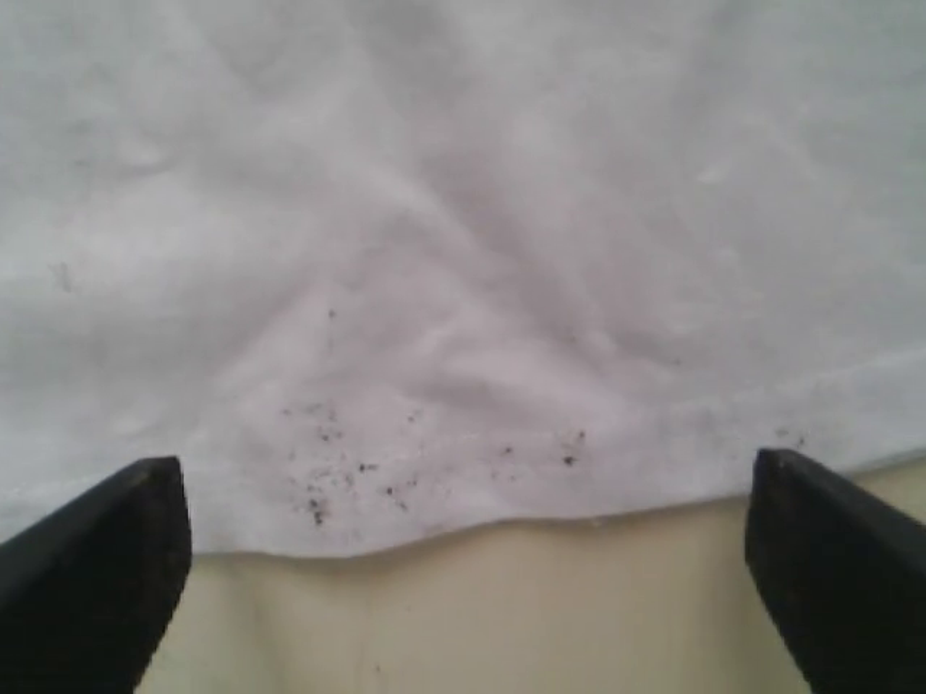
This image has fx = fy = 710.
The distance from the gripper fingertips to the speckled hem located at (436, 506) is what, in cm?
1.8
